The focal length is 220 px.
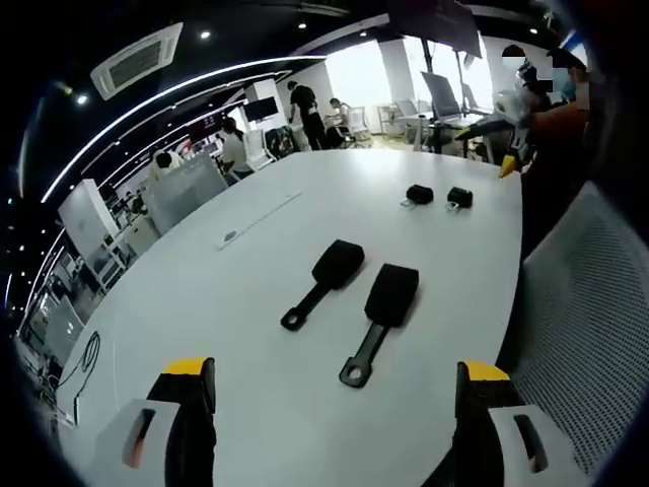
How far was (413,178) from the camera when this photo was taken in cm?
50.8

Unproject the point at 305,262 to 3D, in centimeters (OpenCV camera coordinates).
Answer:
(-5.2, 0.7, 36.7)

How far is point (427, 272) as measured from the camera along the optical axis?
0.29m

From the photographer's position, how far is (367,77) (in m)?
2.93

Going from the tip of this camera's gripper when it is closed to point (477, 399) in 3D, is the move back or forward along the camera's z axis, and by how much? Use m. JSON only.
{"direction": "back", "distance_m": 0.056}

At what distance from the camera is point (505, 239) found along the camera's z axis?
0.28 m

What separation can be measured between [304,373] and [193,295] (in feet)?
1.04

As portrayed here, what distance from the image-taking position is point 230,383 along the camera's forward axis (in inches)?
9.02

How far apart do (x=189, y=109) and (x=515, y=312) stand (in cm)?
643.0

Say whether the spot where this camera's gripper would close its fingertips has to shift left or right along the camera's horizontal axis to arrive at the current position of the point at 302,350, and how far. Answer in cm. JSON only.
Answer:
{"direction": "left", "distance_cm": 4.5}

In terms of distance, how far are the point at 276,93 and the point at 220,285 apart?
5.25 metres

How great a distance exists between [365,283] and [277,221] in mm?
303

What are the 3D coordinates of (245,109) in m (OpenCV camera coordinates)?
(-1.597, -2.642, 2.900)

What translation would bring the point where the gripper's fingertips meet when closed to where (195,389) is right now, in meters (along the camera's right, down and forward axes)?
(-0.060, -0.005, -0.054)

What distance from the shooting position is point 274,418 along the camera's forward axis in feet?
0.62

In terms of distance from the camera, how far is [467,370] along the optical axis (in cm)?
8.2

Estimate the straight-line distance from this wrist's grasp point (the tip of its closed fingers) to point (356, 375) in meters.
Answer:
0.12

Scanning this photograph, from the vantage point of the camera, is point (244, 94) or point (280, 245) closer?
point (280, 245)

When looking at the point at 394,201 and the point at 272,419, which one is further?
the point at 394,201

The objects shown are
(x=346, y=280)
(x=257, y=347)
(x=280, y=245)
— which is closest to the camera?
(x=257, y=347)

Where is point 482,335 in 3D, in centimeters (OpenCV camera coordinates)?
(17.2, 9.1, 19.8)

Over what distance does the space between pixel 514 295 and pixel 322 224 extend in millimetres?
371

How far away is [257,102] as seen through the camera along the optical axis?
300.1cm

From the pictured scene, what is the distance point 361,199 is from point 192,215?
799 mm

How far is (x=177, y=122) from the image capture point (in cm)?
346.3

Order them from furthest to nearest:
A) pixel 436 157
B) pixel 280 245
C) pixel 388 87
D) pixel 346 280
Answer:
1. pixel 388 87
2. pixel 436 157
3. pixel 280 245
4. pixel 346 280

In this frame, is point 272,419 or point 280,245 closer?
point 272,419
